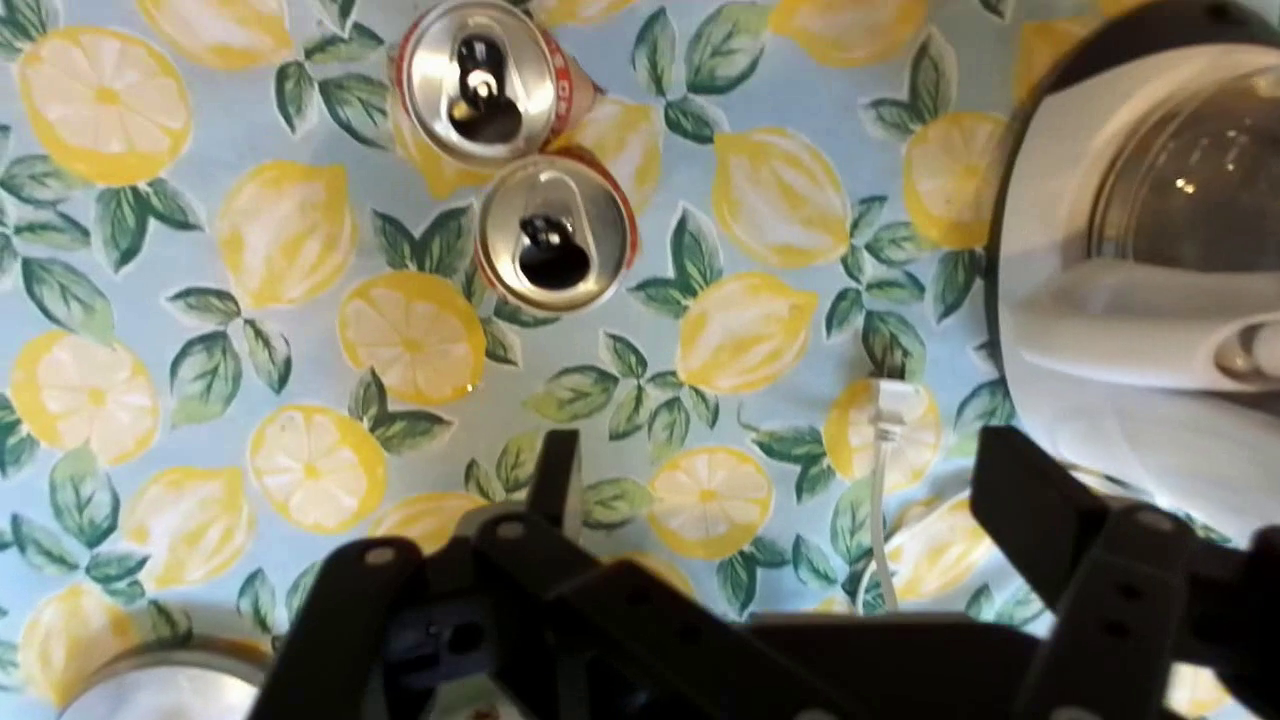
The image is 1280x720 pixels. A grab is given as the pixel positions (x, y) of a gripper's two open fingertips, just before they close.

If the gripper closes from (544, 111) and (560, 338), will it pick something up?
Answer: Yes

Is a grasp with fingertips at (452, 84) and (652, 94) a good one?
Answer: No

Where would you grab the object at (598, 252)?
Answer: [[464, 177], [644, 278]]

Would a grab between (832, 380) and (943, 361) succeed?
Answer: No

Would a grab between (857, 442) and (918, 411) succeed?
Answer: No

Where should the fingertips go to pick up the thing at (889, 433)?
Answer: [[852, 426], [931, 424]]

